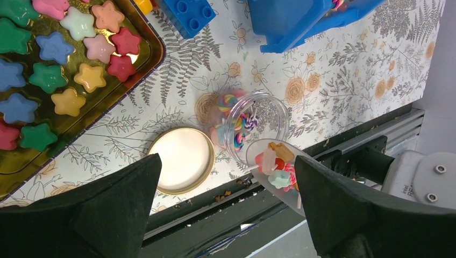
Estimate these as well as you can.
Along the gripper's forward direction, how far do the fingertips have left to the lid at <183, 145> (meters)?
Looks like 0.08 meters.
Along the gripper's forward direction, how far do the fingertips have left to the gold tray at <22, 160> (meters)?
Looks like 0.02 meters.
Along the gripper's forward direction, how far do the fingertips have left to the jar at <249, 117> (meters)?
Looks like 0.12 meters.
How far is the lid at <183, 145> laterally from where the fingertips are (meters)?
Something like 0.05 meters left.
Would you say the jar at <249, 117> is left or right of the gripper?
right
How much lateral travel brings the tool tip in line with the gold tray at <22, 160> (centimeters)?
Just about 17 centimeters left.
